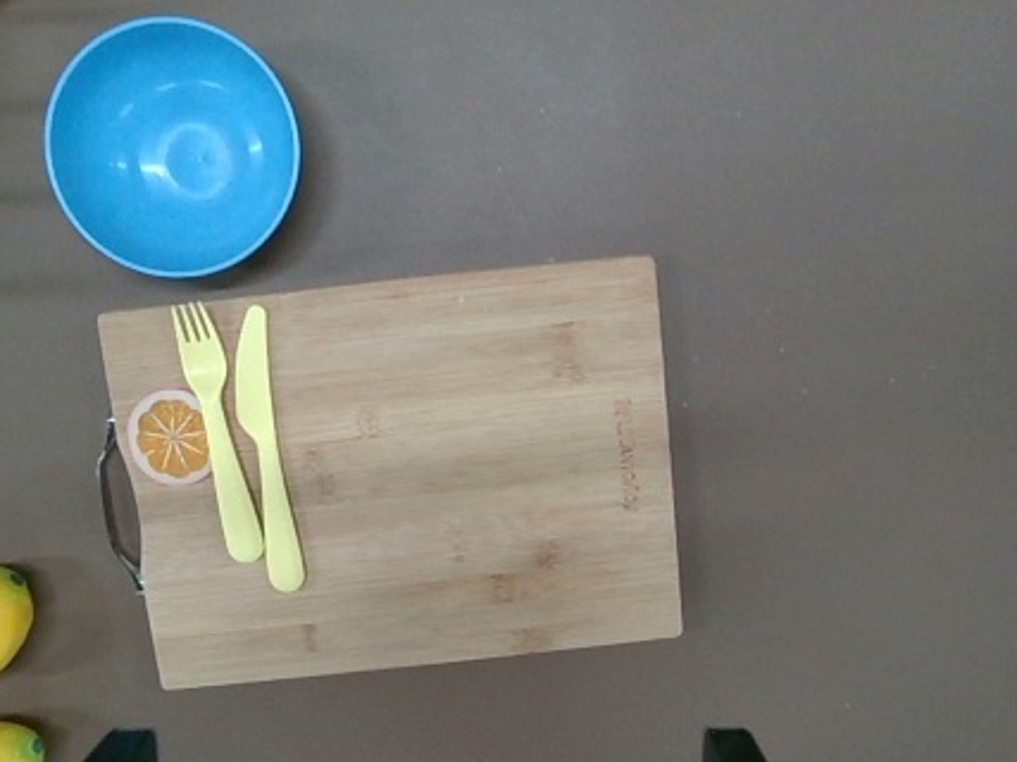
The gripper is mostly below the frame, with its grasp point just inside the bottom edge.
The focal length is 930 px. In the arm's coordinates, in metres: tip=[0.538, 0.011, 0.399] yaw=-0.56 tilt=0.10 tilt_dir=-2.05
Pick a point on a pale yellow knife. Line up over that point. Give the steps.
Pale yellow knife: at (253, 360)
Going straight down, the gripper lands at: (469, 383)
Offset right in the picture ≈ -0.126 m
Offset up in the picture ≈ 0.017 m
Picture right, in the arm's axes = (cos(yaw), sin(yaw)) = (cos(-0.56), sin(-0.56)) = (0.847, -0.531)
Picture up, in the arm's axes = (-sin(yaw), cos(yaw)) = (0.531, 0.847)
Move = offset right · picture right + offset up · picture up = -0.126 · (0.847, -0.531) + 0.017 · (0.531, 0.847) = (-0.098, 0.081) m
Goal = tip + move = (0.538, 0.011) + (-0.098, 0.081) = (0.440, 0.092) m
Distance to move = √((-0.098)² + 0.081²) = 0.127 m
Already lined up (within 0.02 m)? 0.127 ≥ 0.02, so no
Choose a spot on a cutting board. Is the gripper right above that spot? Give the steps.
Cutting board: at (475, 420)
Going straight down, the gripper lands at: (469, 383)
Offset right in the picture ≈ 0.004 m
Offset up in the picture ≈ -0.023 m
Picture right, in the arm's axes = (cos(yaw), sin(yaw)) = (cos(-0.56), sin(-0.56)) = (0.847, -0.531)
Picture up, in the arm's axes = (-sin(yaw), cos(yaw)) = (0.531, 0.847)
Move = offset right · picture right + offset up · picture up = 0.004 · (0.847, -0.531) + (-0.023) · (0.531, 0.847) = (-0.009, -0.022) m
Goal = tip + move = (0.538, 0.011) + (-0.009, -0.022) = (0.529, -0.011) m
Distance to move = √((-0.009)² + (-0.022)²) = 0.024 m
Lined up (within 0.02 m)? 0.024 ≥ 0.02, so no
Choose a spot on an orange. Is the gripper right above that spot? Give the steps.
Orange: at (167, 436)
Going straight down, the gripper lands at: (469, 383)
Offset right in the picture ≈ -0.178 m
Offset up in the picture ≈ -0.028 m
Picture right, in the arm's axes = (cos(yaw), sin(yaw)) = (cos(-0.56), sin(-0.56)) = (0.847, -0.531)
Picture up, in the arm's axes = (-sin(yaw), cos(yaw)) = (0.531, 0.847)
Move = offset right · picture right + offset up · picture up = -0.178 · (0.847, -0.531) + (-0.028) · (0.531, 0.847) = (-0.166, 0.071) m
Goal = tip + move = (0.538, 0.011) + (-0.166, 0.071) = (0.372, 0.082) m
Distance to move = √((-0.166)² + 0.071²) = 0.181 m
Lined up (within 0.02 m)? 0.181 ≥ 0.02, so no
